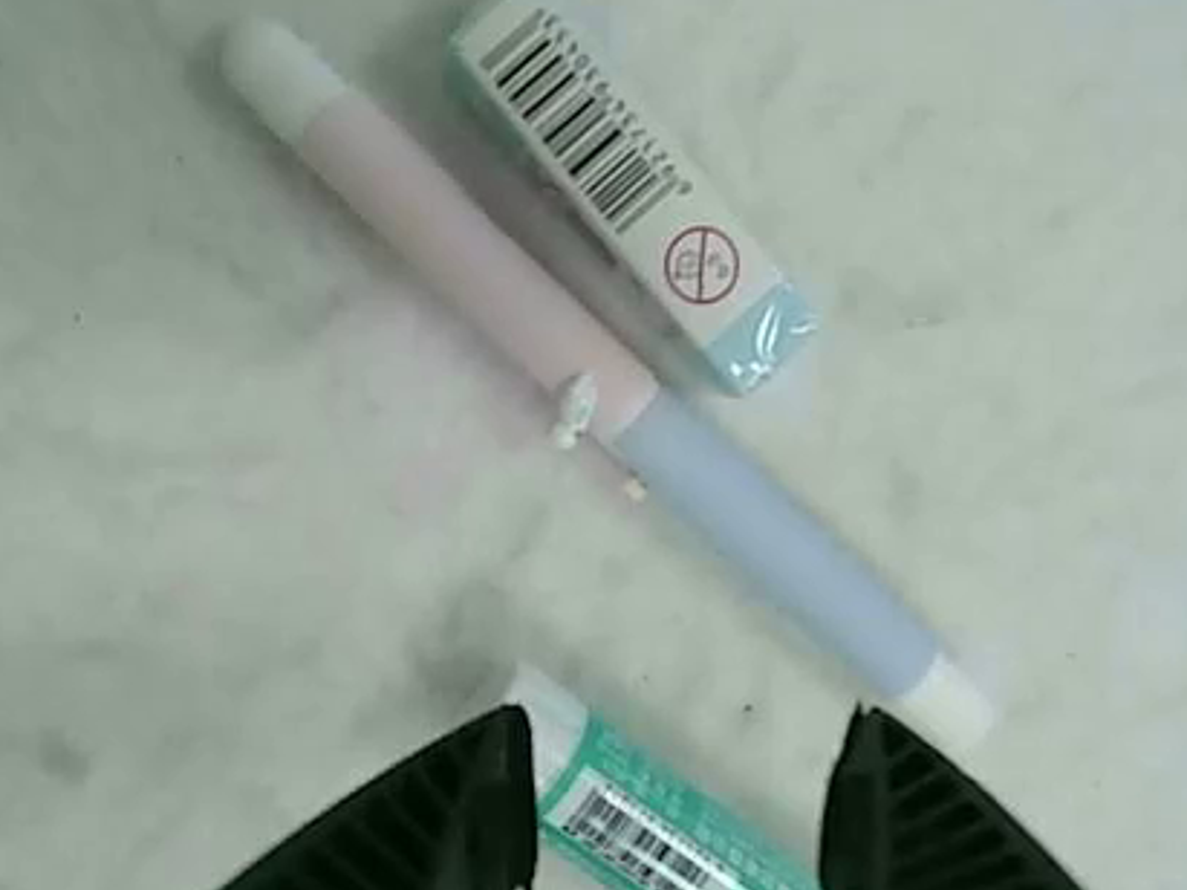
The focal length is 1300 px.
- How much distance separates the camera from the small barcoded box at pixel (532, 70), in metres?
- 0.166 m
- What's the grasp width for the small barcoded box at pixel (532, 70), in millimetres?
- 15 mm
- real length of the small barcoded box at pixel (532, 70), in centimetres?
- 5.8 cm
